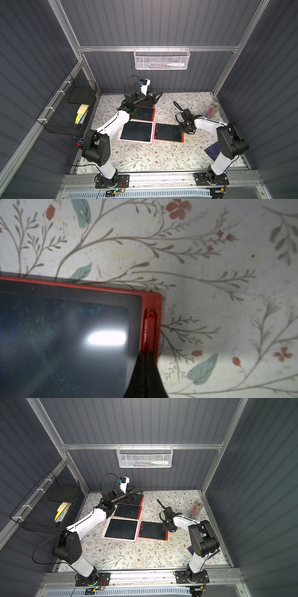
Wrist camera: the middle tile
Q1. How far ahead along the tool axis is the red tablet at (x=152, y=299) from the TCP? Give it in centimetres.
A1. 1.4

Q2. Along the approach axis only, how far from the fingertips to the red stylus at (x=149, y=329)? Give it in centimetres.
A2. 0.7

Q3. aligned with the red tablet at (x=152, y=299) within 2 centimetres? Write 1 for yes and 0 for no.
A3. 0

